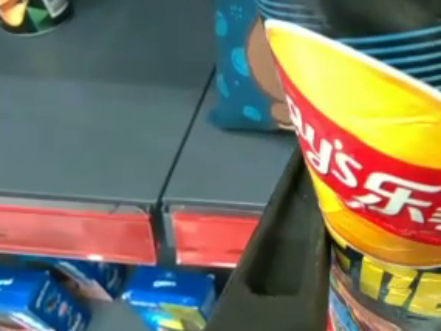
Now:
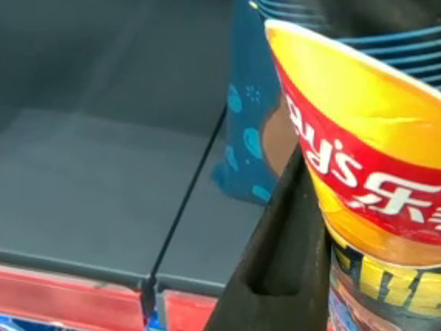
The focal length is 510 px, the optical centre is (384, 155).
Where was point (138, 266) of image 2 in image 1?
[145, 193]
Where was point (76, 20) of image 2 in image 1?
[74, 6]
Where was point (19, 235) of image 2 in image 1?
[37, 178]
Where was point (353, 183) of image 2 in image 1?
on the gripper
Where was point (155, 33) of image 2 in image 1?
[146, 9]
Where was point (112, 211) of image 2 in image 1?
[119, 151]
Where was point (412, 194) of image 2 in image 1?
on the gripper
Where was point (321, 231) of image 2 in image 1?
on the gripper
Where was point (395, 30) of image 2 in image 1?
on the gripper
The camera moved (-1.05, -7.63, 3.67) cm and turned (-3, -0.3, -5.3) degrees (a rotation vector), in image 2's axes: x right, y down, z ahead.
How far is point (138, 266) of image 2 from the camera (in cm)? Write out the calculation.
In image 1: (145, 193)
Lens distortion: small
Without the rotation = (145, 193) rotated by (3, 0.3, 5.3) degrees = (147, 144)
Parallax in y = 144 - 266 = -122 px
Pixels from centre = 144 - 155 = -11 px
Depth = (focal length · move down - pixels from centre · move ahead) / parallax = (510 · (-7.63) - (-11) · 3.67) / (-122) = (-3891.3 - (-40.37)) / (-122) = -3850.93 / (-122) = 31.6 cm
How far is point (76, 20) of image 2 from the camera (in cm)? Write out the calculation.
In image 1: (74, 6)
Lens distortion: too large to triangulate
Estimated depth ≈ 42.8 cm
